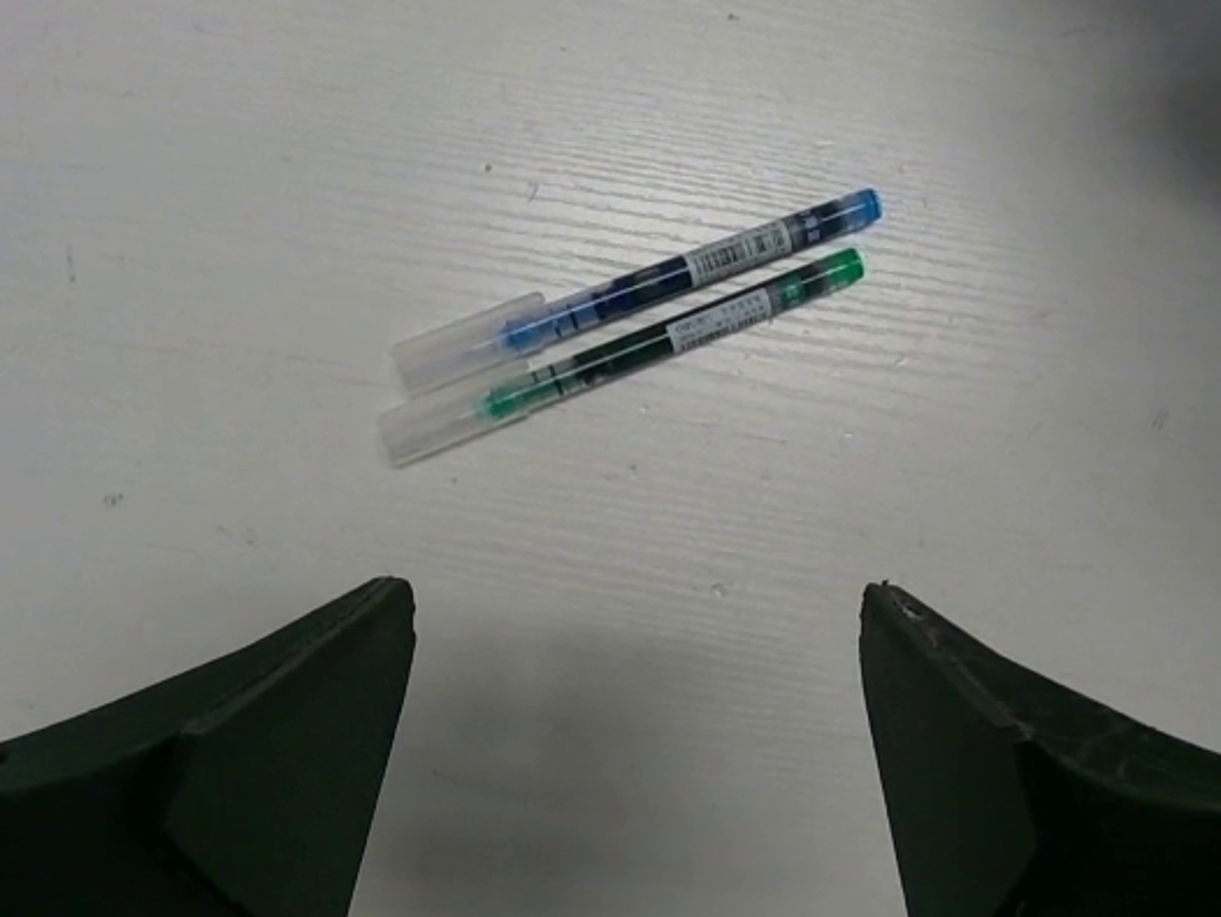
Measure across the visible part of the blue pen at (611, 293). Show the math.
Actual span ≈ 14.1 cm
Edges: (399, 374), (875, 195)
Span in pixels = √((875 - 399)² + (374 - 195)²) = 509 px
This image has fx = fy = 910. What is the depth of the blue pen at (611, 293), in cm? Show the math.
Distance from the camera = focal length × actual span / span in pixels = 910 × 14.1 / 509 = 25.2 cm
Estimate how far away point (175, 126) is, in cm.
24.4
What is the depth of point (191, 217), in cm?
24.6
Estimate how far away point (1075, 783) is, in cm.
7.1
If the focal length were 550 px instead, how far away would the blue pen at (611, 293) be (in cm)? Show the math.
Distance from the camera = focal length × actual span / span in pixels = 550 × 14.1 / 509 = 15.2 cm
